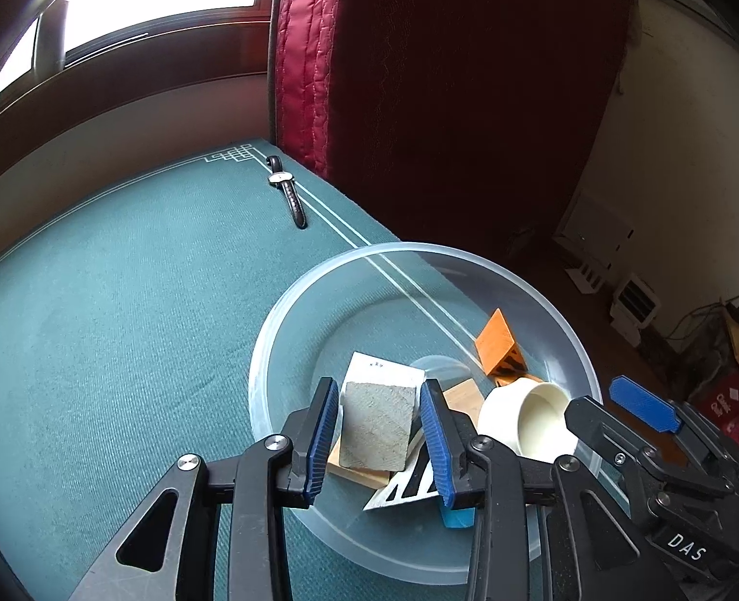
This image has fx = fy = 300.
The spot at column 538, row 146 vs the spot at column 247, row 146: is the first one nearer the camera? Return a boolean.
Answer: false
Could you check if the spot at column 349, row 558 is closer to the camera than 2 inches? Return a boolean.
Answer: false
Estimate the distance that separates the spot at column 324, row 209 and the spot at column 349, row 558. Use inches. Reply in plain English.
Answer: Straight-line distance, the spot at column 324, row 209 to the spot at column 349, row 558: 12 inches.
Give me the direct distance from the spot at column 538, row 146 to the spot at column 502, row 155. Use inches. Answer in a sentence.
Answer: Measured in 3D, the distance from the spot at column 538, row 146 to the spot at column 502, row 155 is 10 inches.
